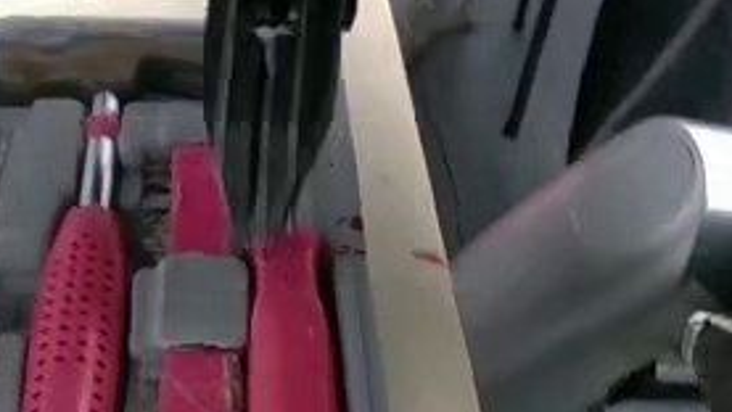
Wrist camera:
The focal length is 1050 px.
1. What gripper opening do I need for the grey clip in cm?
~2.7 centimetres
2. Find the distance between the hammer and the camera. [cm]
~24.2 centimetres
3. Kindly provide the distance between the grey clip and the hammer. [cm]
~2.8 centimetres
